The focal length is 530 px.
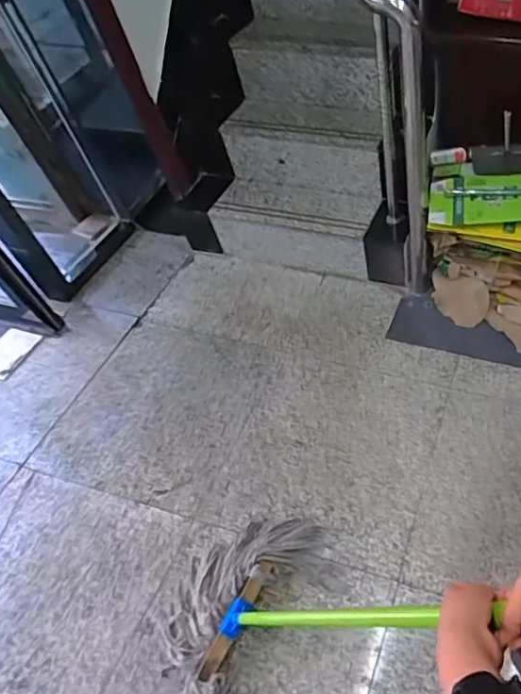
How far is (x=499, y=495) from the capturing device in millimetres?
1349

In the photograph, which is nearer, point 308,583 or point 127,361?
point 308,583

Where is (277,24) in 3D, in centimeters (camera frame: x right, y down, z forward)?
(10.3, -127.5, 207.9)

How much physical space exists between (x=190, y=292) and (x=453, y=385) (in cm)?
108.7

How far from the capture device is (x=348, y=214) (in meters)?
1.920

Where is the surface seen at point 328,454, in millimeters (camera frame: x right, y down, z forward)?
(229, 317, 1572)

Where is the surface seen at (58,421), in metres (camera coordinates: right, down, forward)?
(-0.579, 0.231, 1.927)

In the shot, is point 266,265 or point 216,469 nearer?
point 216,469

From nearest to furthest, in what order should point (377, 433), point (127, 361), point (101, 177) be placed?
point (377, 433) < point (127, 361) < point (101, 177)

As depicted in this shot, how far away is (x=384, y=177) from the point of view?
1.826m

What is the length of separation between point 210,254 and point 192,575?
1.270 m

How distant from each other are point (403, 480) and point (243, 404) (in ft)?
1.886

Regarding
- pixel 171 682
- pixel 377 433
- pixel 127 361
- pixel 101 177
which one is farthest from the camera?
pixel 101 177

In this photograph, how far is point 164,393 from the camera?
187.5 cm

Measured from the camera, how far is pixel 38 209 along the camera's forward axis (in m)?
2.692

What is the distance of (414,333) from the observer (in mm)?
1764

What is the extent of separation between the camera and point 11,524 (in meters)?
1.726

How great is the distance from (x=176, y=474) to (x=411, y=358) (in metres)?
0.802

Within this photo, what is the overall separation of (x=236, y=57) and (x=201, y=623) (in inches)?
75.17

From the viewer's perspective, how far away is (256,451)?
1.653 m

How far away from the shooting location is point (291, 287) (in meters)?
2.096

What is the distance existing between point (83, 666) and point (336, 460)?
2.475ft

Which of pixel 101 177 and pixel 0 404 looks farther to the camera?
pixel 101 177
